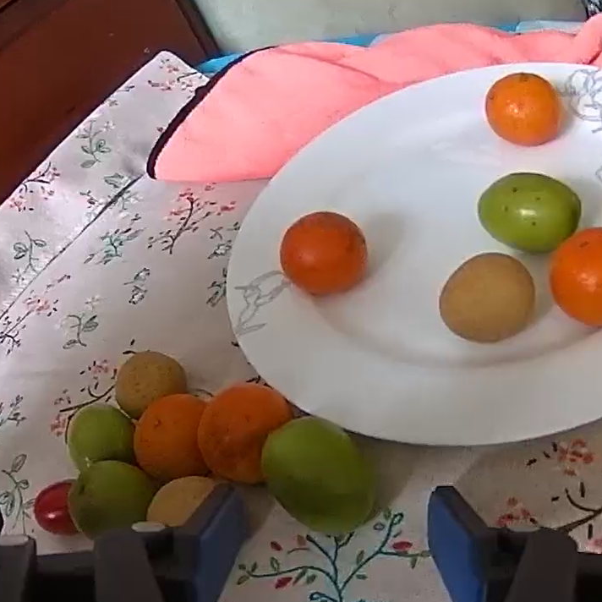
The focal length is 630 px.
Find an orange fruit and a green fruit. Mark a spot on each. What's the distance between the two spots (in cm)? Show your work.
Orange fruit: at (596, 276), depth ≈ 16.9 cm
Green fruit: at (314, 467), depth ≈ 16.9 cm
Offset across the image ≈ 9.6 cm
Depth offset = 16.9 - 16.9 = 0.0 cm
Straight-line distance = √(offset across the image² + depth offset²) = √(9.6² + 0.0²) = 9.6 cm
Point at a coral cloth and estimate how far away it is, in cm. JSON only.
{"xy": [272, 101], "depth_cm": 32.7}
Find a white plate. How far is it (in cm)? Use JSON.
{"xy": [371, 357], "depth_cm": 20.5}
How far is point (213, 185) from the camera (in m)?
0.34
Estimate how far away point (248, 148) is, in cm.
31.9
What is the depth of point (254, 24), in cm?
47.6
